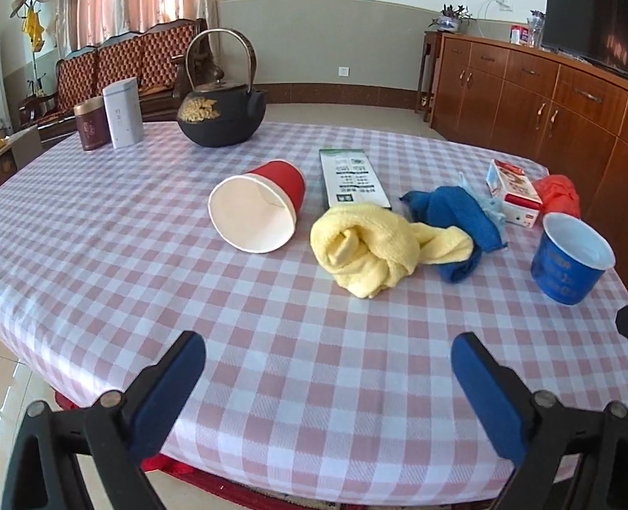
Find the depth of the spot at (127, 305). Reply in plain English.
By my estimate, the spot at (127, 305) is 208 millimetres from the camera.

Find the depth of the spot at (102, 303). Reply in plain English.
By my estimate, the spot at (102, 303) is 206 millimetres from the camera.

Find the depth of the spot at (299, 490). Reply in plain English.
By my estimate, the spot at (299, 490) is 149 millimetres from the camera.

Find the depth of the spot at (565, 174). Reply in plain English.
By my estimate, the spot at (565, 174) is 871 millimetres from the camera.

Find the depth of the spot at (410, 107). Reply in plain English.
By my estimate, the spot at (410, 107) is 2438 millimetres from the camera.

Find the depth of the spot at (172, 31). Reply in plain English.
By my estimate, the spot at (172, 31) is 1767 millimetres from the camera.

